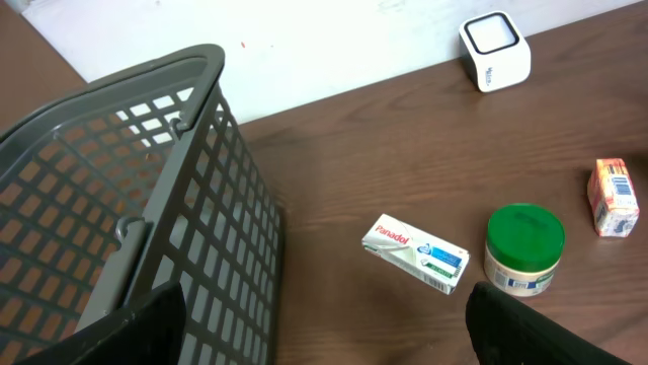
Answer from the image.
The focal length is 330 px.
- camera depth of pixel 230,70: 67.6 centimetres
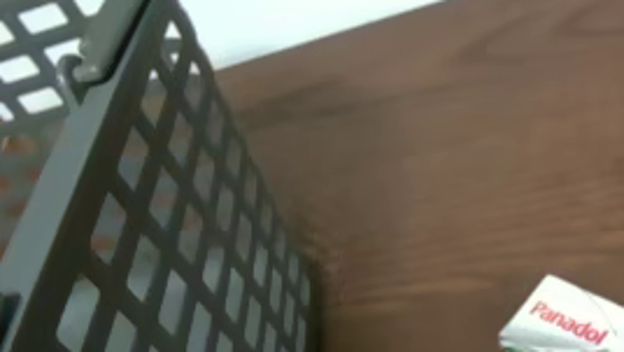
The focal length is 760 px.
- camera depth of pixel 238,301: 36.6 centimetres
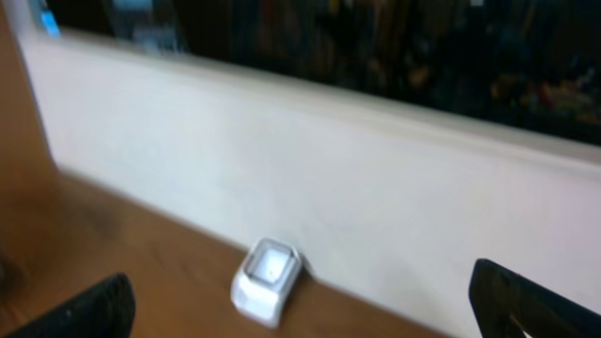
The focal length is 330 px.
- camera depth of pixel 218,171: 69.4 centimetres
